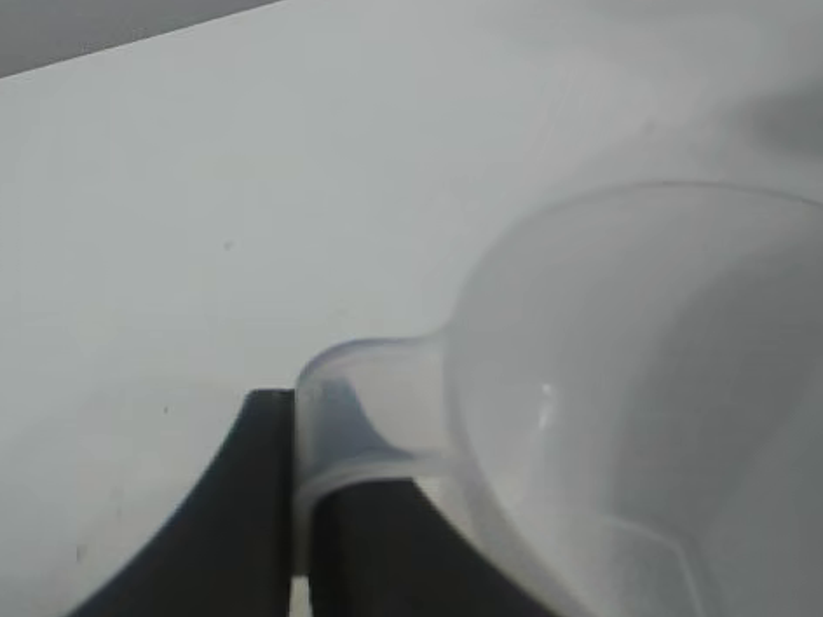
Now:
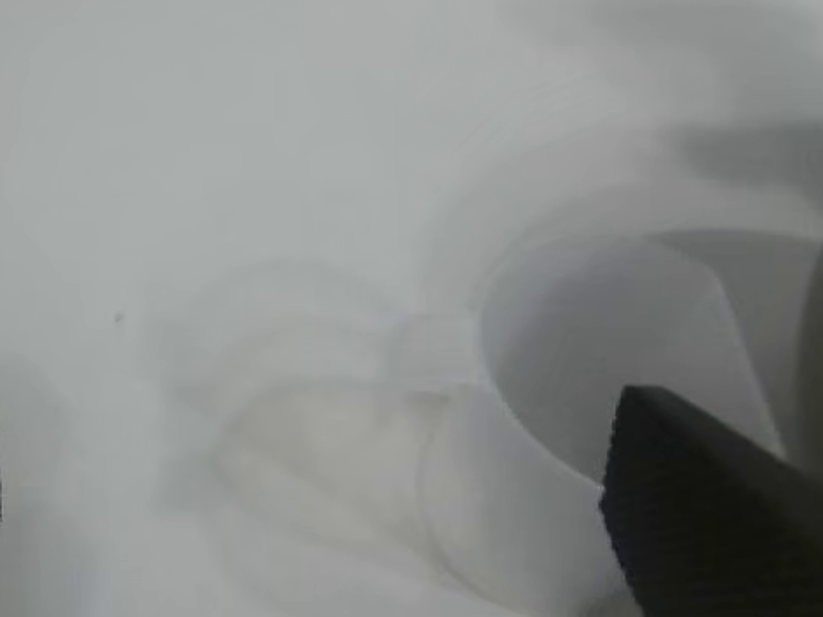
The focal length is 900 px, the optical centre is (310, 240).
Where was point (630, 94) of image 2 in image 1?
[660, 83]
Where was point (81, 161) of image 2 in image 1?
[1, 336]
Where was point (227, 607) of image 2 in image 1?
out of view
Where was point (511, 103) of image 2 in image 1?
[520, 130]
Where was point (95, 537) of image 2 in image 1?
out of view
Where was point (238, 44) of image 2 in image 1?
[176, 143]
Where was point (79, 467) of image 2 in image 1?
out of view
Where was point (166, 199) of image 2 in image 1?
[114, 360]
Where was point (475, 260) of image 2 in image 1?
[529, 343]
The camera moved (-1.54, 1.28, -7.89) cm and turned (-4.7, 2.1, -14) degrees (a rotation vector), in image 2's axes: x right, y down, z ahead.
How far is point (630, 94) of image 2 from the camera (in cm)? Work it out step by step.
In image 1: (660, 83)
Lens distortion: small
Without the rotation = (660, 83) rotated by (4.7, -2.1, 14) degrees = (664, 95)
Parallax in x = 664 - 630 = 34 px
Pixels from centre = 664 - 310 = 354 px
Depth = (focal length * move right - pixels from centre * move ahead) / parallax = (900 * (-1.54) - 354 * (-7.89)) / 34 = (-1386 - (-2793.06)) / 34 = 1407.06 / 34 = 41.4 cm
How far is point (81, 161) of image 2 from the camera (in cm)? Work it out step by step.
In image 1: (1, 336)
Lens distortion: small
Without the rotation = (1, 336) rotated by (4.7, -2.1, 14) degrees = (-41, 181)
Parallax in x = -41 - 81 = -122 px
Pixels from centre = -41 - 310 = -351 px
Depth = (focal length * move right - pixels from centre * move ahead) / parallax = (900 * (-1.54) - (-351) * (-7.89)) / (-122) = (-1386 - 2769.39) / (-122) = -4155.39 / (-122) = 34.1 cm
